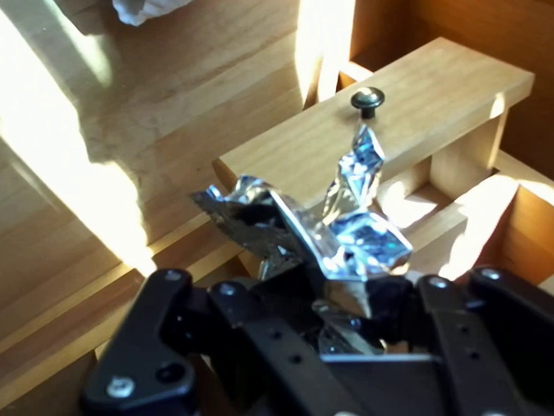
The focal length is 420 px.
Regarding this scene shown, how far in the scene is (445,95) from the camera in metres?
0.289

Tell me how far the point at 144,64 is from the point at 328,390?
1.233 feet

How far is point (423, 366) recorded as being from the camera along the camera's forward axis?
0.316 ft

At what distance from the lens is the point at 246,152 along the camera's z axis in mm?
291

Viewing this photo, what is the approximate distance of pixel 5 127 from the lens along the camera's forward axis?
35.4cm

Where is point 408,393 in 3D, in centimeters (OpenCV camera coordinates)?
(2.6, 3.8, 8.7)

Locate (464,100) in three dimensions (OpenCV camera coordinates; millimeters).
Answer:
(121, -70, 283)

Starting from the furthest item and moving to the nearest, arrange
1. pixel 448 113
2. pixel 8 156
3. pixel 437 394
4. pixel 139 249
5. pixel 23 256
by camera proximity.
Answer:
pixel 139 249 > pixel 23 256 > pixel 8 156 > pixel 448 113 > pixel 437 394

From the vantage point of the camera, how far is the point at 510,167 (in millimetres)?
348

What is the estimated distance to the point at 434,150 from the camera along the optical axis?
279mm

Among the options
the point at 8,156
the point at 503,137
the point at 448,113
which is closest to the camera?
the point at 448,113

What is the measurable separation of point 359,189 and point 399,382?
0.071 meters

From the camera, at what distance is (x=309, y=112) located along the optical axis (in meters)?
0.306

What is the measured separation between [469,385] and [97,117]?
39.2cm

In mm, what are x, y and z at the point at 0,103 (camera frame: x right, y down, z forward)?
(-232, -88, 341)

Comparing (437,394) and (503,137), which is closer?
(437,394)

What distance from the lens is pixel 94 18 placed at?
1.123 feet

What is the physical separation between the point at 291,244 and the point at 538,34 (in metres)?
0.368

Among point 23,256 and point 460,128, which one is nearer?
point 460,128

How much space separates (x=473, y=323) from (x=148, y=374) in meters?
0.075

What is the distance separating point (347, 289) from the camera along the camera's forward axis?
0.419 feet

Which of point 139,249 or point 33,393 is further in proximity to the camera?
point 139,249
